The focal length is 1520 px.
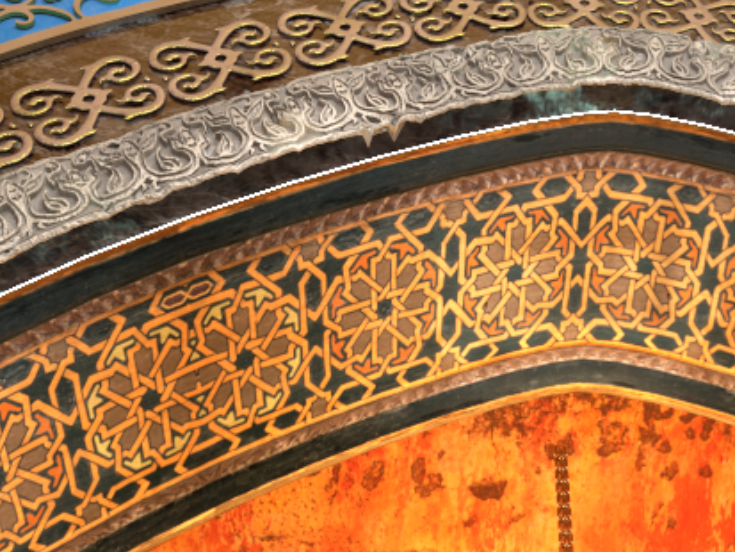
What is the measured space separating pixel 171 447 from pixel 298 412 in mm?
363

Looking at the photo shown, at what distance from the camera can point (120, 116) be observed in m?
4.01

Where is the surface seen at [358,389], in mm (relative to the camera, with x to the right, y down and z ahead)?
(-3, 322, 4468)

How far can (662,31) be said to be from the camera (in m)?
4.24

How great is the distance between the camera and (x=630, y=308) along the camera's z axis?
4.51 m

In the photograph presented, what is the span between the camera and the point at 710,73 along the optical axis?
3.95 m

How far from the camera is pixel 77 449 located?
4.04 meters

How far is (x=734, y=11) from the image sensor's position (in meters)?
4.31

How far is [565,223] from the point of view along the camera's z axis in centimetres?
427

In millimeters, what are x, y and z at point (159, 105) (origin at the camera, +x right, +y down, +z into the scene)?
(-500, -427, 4017)

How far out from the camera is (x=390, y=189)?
398 centimetres

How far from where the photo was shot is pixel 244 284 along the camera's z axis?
398 centimetres

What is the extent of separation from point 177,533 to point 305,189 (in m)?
1.18

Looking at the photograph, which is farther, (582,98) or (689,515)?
(689,515)

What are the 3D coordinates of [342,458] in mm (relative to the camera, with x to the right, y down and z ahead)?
(-45, 539, 4657)

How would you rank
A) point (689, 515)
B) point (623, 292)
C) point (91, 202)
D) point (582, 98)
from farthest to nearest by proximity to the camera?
1. point (689, 515)
2. point (623, 292)
3. point (582, 98)
4. point (91, 202)

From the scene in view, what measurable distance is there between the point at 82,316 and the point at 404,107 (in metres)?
0.89

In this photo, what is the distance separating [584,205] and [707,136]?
0.43 metres

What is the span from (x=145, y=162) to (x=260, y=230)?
333 millimetres

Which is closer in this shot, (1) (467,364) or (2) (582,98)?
(2) (582,98)

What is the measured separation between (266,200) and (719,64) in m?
1.23

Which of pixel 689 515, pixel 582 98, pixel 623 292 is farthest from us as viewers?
pixel 689 515

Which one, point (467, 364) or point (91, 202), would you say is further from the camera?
point (467, 364)
